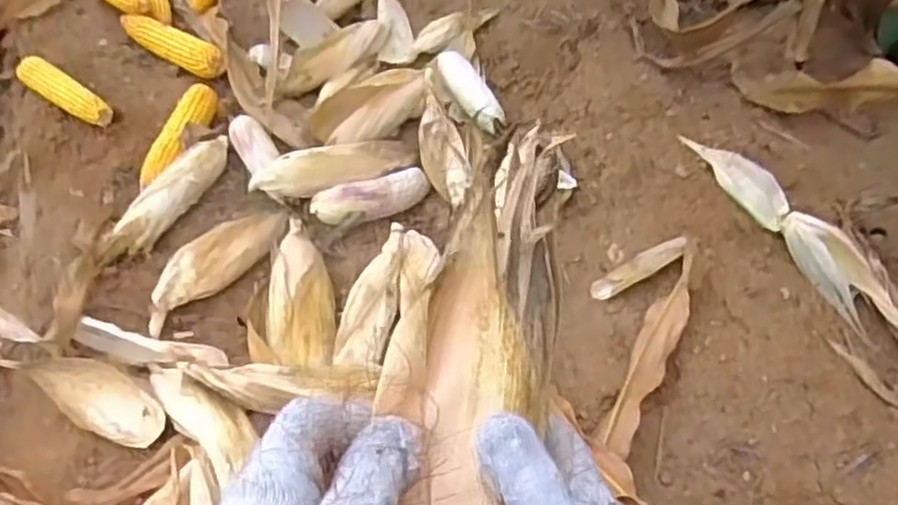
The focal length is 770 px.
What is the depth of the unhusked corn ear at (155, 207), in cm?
111.7
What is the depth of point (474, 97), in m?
1.221
